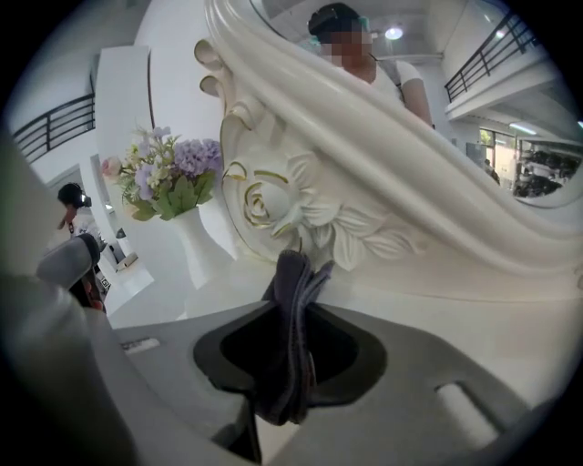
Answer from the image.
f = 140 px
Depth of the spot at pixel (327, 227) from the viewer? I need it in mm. Around 119mm.
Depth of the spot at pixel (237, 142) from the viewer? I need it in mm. Around 124mm.
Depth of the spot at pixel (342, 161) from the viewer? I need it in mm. Around 79mm.
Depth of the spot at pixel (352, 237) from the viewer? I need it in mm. Around 112mm.
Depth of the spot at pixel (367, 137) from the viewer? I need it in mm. Around 61mm.
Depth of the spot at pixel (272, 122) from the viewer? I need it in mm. Around 93mm.
